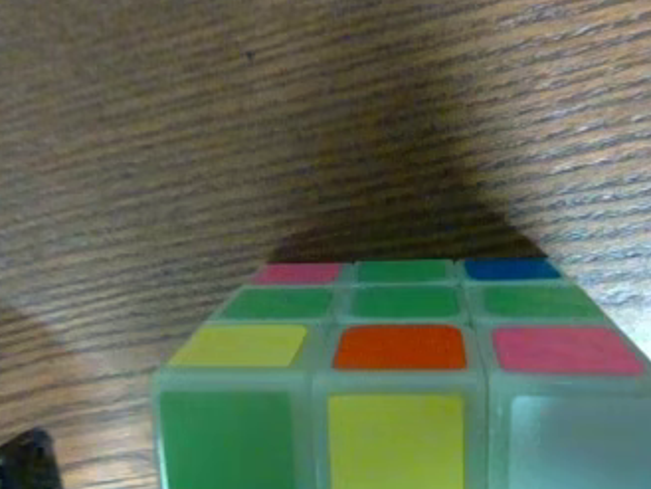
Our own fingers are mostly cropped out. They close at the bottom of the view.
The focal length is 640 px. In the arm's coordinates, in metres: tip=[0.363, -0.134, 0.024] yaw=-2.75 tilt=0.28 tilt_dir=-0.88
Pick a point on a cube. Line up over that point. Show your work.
Cube: at (400, 381)
Where the gripper would land: (343, 467)
Error right in the image ≈ 0.008 m
Error up in the image ≈ 0.023 m
Image right, in the arm's axes = (cos(yaw), sin(yaw)) = (cos(-2.75), sin(-2.75)) = (-0.924, -0.382)
Image up, in the arm's axes = (-sin(yaw), cos(yaw)) = (0.382, -0.924)
Move = error right × image right + error up × image up = 0.008 × (-0.924, -0.382) + 0.023 × (0.382, -0.924) = (0.001, -0.024) m
Goal = tip + move = (0.363, -0.134) + (0.001, -0.024) = (0.364, -0.158) m
Length of the move = √(0.001² + (-0.024)²) = 0.024 m
Lined up before moving (within 0.02 m)? 0.024 ≥ 0.02, so no
